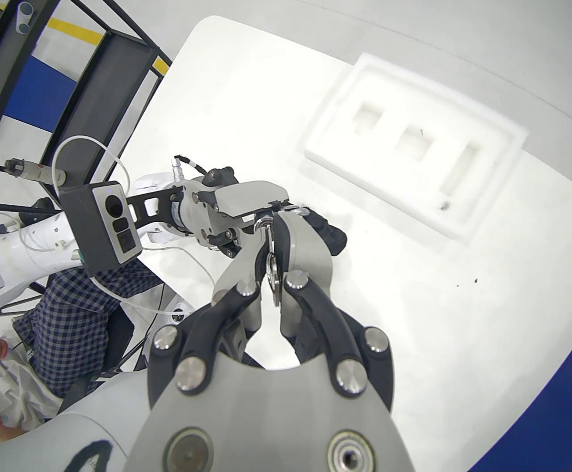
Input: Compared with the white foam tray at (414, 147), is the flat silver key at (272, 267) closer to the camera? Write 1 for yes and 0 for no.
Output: 1
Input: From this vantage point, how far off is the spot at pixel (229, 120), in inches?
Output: 18.4 in
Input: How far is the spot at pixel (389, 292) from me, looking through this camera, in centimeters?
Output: 37.8 cm
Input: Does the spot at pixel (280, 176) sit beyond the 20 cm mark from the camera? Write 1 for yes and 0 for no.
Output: 1
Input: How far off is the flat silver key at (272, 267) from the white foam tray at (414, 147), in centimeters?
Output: 36.8 cm
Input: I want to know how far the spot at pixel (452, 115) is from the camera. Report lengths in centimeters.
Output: 33.0 cm
